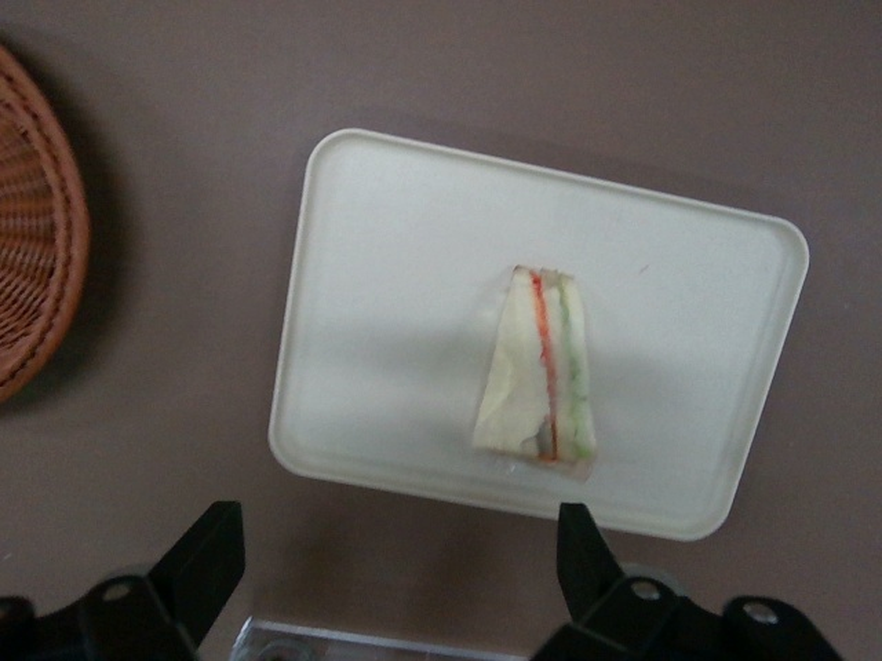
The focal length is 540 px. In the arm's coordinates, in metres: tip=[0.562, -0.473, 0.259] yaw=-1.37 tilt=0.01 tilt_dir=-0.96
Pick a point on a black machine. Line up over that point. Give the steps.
Black machine: pixel (155, 616)
Where the gripper would land: (423, 353)
Gap right in the image ≈ -0.041 m
Gap up in the image ≈ 0.013 m, after correcting for the viewing angle (in raw pixels, the point is below the landing spot)
Image right, in the arm's axes = (cos(yaw), sin(yaw)) = (cos(-1.37), sin(-1.37)) = (0.199, -0.980)
Image up, in the arm's axes = (-sin(yaw), cos(yaw)) = (0.980, 0.199)
Move = gap right · image right + gap up · image up = -0.041 · (0.199, -0.980) + 0.013 · (0.980, 0.199) = (0.005, 0.043) m
Goal = tip + move = (0.562, -0.473) + (0.005, 0.043) = (0.567, -0.430) m
Length of the move = √(0.005² + 0.043²) = 0.043 m
Lined up before moving (within 0.02 m)? 0.043 ≥ 0.02, so no
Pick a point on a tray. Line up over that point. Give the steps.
Tray: pixel (415, 230)
Where the gripper would land: (423, 353)
Gap right in the image ≈ -0.005 m
Gap up in the image ≈ 0.092 m
Image right, in the arm's axes = (cos(yaw), sin(yaw)) = (cos(-1.37), sin(-1.37)) = (0.199, -0.980)
Image up, in the arm's axes = (-sin(yaw), cos(yaw)) = (0.980, 0.199)
Move = gap right · image right + gap up · image up = -0.005 · (0.199, -0.980) + 0.092 · (0.980, 0.199) = (0.089, 0.023) m
Goal = tip + move = (0.562, -0.473) + (0.089, 0.023) = (0.651, -0.450) m
Length of the move = √(0.089² + 0.023²) = 0.092 m
Lined up before moving (within 0.02 m)? 0.092 ≥ 0.02, so no
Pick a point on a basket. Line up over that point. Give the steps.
Basket: pixel (44, 216)
Where the gripper would land: (423, 353)
Gap right in the image ≈ -0.266 m
Gap up in the image ≈ 0.105 m
Image right, in the arm's axes = (cos(yaw), sin(yaw)) = (cos(-1.37), sin(-1.37)) = (0.199, -0.980)
Image up, in the arm's axes = (-sin(yaw), cos(yaw)) = (0.980, 0.199)
Move = gap right · image right + gap up · image up = -0.266 · (0.199, -0.980) + 0.105 · (0.980, 0.199) = (0.050, 0.282) m
Goal = tip + move = (0.562, -0.473) + (0.050, 0.282) = (0.612, -0.191) m
Length of the move = √(0.050² + 0.282²) = 0.286 m
Lined up before moving (within 0.02 m)? 0.286 ≥ 0.02, so no
